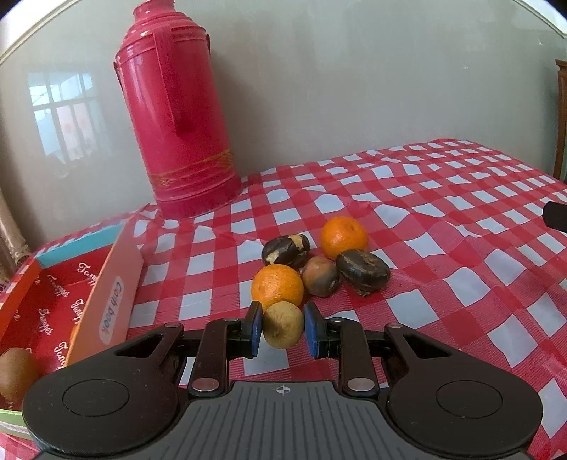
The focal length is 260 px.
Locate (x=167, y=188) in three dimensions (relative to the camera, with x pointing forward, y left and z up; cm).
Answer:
(35.6, 17.0, 8.3)

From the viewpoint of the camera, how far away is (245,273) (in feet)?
0.809

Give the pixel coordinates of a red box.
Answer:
(53, 318)

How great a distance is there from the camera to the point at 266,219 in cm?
32.8

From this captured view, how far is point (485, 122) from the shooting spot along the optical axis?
1.679ft

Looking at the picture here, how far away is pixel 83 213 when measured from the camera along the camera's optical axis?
1.557 ft

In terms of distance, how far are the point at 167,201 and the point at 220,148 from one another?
0.367 feet

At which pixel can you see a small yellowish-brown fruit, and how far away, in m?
(282, 325), 0.132 m

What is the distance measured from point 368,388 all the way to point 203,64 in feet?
1.326

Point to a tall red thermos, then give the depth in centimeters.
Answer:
(180, 117), 29.3 centimeters

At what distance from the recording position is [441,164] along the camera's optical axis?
15.68 inches

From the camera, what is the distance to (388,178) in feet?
1.205

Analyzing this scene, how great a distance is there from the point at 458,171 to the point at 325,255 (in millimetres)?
320

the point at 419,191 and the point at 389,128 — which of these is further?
the point at 389,128

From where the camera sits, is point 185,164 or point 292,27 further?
point 292,27

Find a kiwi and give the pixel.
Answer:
(15,371)

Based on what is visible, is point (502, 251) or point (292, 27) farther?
point (292, 27)

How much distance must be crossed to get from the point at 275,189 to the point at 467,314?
31.1cm

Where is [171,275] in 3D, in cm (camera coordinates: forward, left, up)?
(26.3, 11.8, -3.2)

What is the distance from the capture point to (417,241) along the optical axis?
0.234 metres

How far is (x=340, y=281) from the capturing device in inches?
8.25
